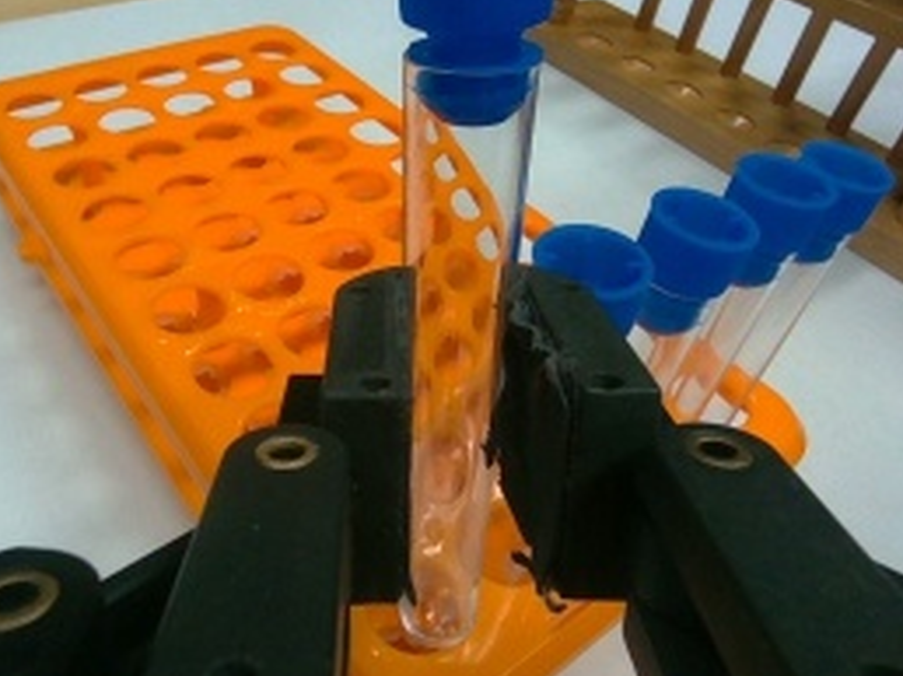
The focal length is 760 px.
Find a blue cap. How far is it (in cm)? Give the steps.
Pixel: (582, 250)
Edges: (554, 228), (642, 298)
Size in pixels = sqrt((642 - 554)**2 + (298 - 228)**2) = 112 px
Actual size ~ 1.3 cm
Distance = focal length * actual size / size in pixels = 760 * 1.3 / 112 = 8.8 cm
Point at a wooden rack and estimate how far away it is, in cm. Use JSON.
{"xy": [687, 89], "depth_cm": 37.7}
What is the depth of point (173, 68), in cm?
27.7
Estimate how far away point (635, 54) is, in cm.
39.7
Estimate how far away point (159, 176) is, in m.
0.225
